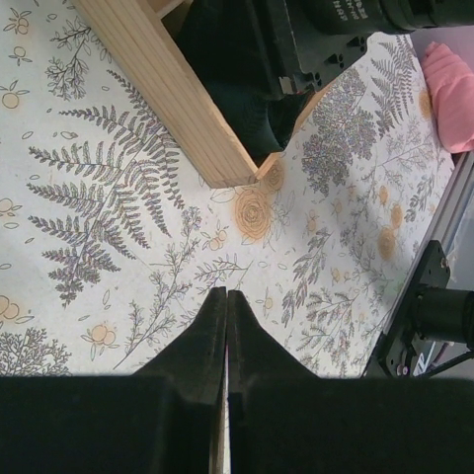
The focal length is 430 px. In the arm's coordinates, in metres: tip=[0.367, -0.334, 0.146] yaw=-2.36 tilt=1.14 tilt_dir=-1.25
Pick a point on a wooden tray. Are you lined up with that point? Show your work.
Wooden tray: pixel (123, 20)
Where the gripper would land if lowered vertically: (72, 286)
Gap right in the image ~ 0.007 m
Gap up in the image ~ 0.146 m
Image right, in the arm's axes = (cos(yaw), sin(yaw)) = (cos(-2.36), sin(-2.36)) = (-0.710, -0.704)
Image up, in the arm's axes = (-sin(yaw), cos(yaw)) = (0.704, -0.710)
Move = gap right * image right + gap up * image up = 0.007 * (-0.710, -0.704) + 0.146 * (0.704, -0.710) = (0.098, -0.109) m
Goal = tip + move = (0.367, -0.334) + (0.098, -0.109) = (0.465, -0.443) m
Length of the move = sqrt(0.098**2 + (-0.109)**2) = 0.147 m
Lined up (within 0.02 m)? 0.147 >= 0.02, so no
